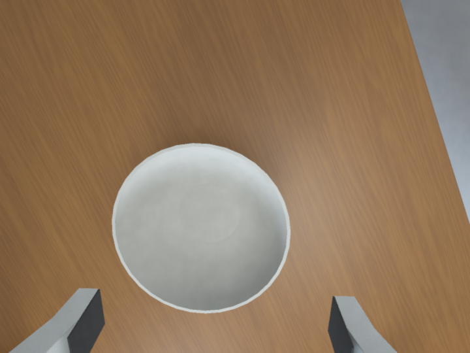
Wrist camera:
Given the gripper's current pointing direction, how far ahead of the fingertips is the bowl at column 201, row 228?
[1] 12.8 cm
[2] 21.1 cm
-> 2
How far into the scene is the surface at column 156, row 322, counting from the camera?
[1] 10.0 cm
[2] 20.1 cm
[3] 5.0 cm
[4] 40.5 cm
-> 4
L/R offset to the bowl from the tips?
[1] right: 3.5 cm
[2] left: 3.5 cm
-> 2
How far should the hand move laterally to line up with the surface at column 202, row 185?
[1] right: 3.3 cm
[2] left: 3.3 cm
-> 2
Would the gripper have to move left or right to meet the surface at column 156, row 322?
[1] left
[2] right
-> 1
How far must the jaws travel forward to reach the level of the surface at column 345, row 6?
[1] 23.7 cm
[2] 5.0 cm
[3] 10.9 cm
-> 1
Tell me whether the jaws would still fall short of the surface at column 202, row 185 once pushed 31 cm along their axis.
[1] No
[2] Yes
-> 1
